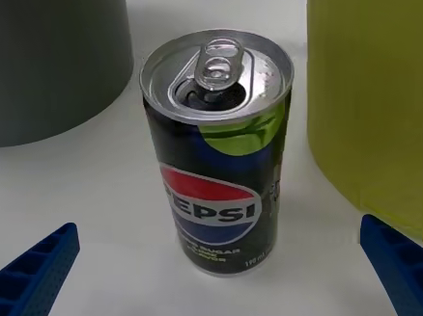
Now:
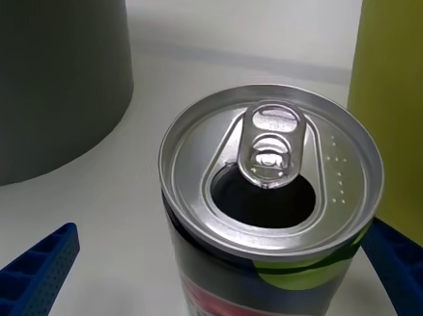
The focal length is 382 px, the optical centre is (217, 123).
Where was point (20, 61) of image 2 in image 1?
[40, 34]
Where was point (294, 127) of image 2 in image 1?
[234, 53]
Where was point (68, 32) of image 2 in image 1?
[77, 12]
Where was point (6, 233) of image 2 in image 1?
[30, 178]
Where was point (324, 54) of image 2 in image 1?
[302, 33]
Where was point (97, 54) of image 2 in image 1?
[101, 32]
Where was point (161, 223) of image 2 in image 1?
[157, 168]
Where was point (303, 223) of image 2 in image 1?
[234, 108]
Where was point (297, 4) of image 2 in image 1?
out of view
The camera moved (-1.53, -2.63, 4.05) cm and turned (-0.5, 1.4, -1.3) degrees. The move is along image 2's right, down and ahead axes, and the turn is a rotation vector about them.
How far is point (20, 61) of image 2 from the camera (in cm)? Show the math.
Match in image 1: (40, 34)
Lens distortion: small
Without the rotation = (40, 34) rotated by (0.5, -1.4, 1.3) degrees = (30, 25)
Parallax in y = 25 − 61 = -36 px
Pixels from centre = 25 − 123 = -98 px
Depth = (focal length × move down − pixels from centre × move ahead) / parallax = (382 × (-2.63) − (-98) × 4.05) / (-36) = (-1004.66 − (-396.9)) / (-36) = -607.76 / (-36) = 16.9 cm
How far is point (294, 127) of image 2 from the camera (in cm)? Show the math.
Match in image 1: (234, 53)
Lens distortion: small
Without the rotation = (234, 53) rotated by (0.5, -1.4, 1.3) degrees = (226, 50)
Parallax in y = 50 − 127 = -77 px
Pixels from centre = 50 − 123 = -73 px
Depth = (focal length × move down − pixels from centre × move ahead) / parallax = (382 × (-2.63) − (-73) × 4.05) / (-77) = (-1004.66 − (-295.65)) / (-77) = -709.01 / (-77) = 9.2 cm
